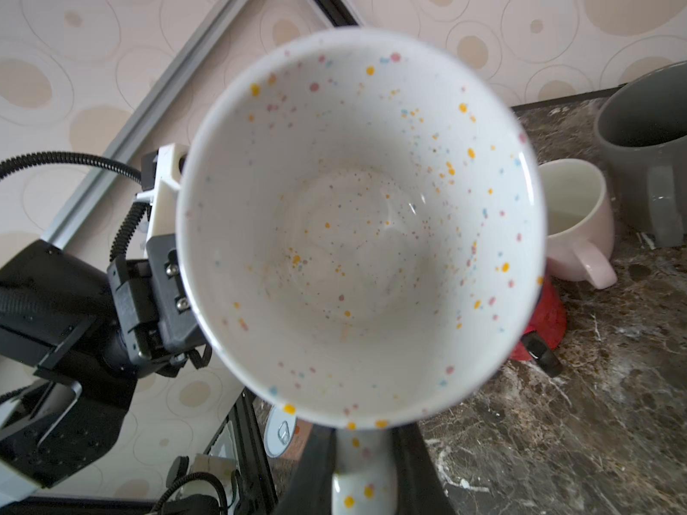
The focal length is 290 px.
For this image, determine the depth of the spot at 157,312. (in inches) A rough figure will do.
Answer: 7 in
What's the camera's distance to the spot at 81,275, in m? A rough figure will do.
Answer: 0.23 m
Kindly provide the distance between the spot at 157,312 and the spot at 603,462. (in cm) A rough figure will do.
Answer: 34 cm
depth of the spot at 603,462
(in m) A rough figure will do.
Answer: 0.21 m
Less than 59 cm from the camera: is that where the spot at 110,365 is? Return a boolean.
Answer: true
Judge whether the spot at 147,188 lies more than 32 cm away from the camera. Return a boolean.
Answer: false
